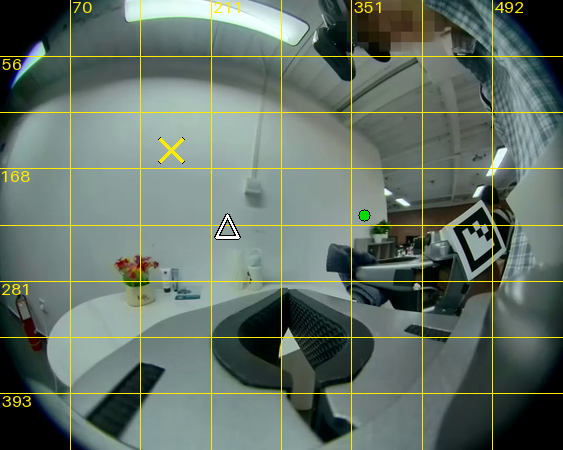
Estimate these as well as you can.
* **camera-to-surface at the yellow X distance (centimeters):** 56
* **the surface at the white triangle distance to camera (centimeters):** 71
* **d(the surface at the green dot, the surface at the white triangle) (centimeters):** 136
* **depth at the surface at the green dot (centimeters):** 133
